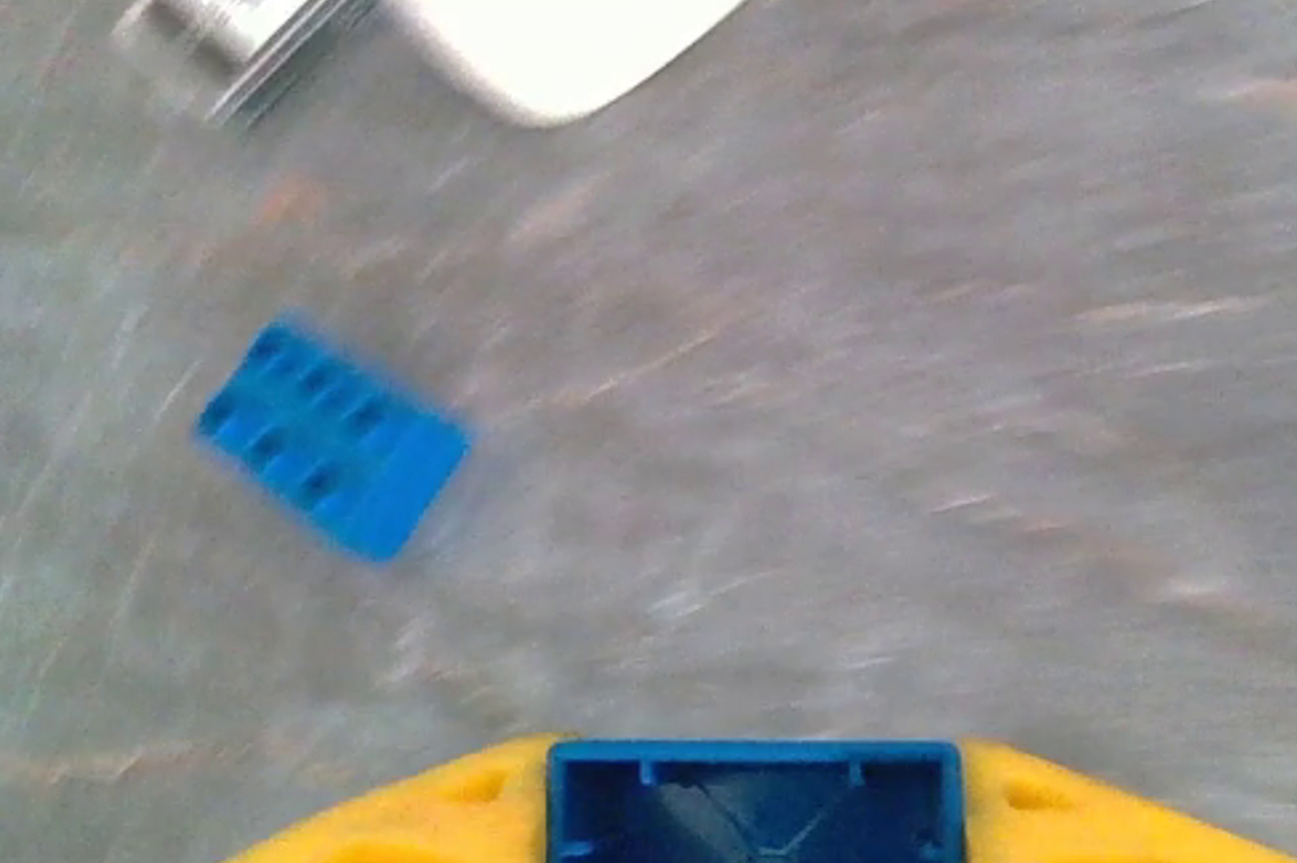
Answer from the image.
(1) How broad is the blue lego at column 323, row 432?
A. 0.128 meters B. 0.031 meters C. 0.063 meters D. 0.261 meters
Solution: B.
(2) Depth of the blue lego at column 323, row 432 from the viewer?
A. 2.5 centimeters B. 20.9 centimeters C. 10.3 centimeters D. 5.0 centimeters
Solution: B.
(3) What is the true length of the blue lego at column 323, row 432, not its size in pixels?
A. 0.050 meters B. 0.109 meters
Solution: A.
